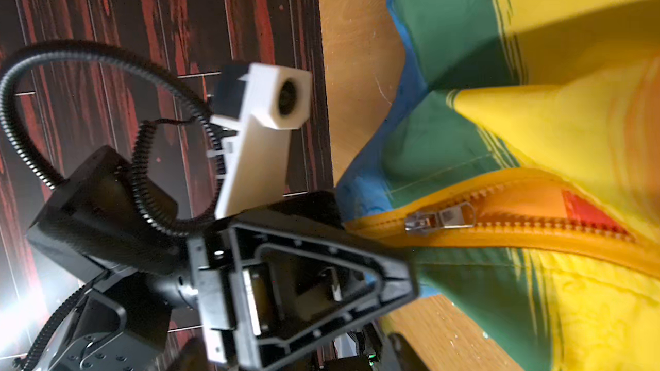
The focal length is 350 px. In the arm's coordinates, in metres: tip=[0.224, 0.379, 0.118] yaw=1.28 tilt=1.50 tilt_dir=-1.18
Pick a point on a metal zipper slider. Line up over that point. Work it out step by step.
Metal zipper slider: pixel (457, 217)
Where the gripper would land: (637, 311)
Gap right in the picture ≈ -0.037 m
Gap up in the picture ≈ -0.029 m (measured parallel to the ground, though from here the point appears above the landing spot)
Picture right, in the arm's axes = (cos(yaw), sin(yaw)) = (cos(1.28), sin(1.28)) = (0.287, 0.958)
Picture up, in the arm's axes = (-sin(yaw), cos(yaw)) = (-0.958, 0.287)
Move = gap right * picture right + gap up * picture up = -0.037 * (0.287, 0.958) + (-0.029) * (-0.958, 0.287) = (0.017, -0.044) m
Goal = tip + move = (0.224, 0.379) + (0.017, -0.044) = (0.241, 0.335) m
Length of the move = sqrt(0.017^2 + (-0.044)^2) = 0.047 m
Lined up already (within 0.02 m)? 0.047 >= 0.02, so no
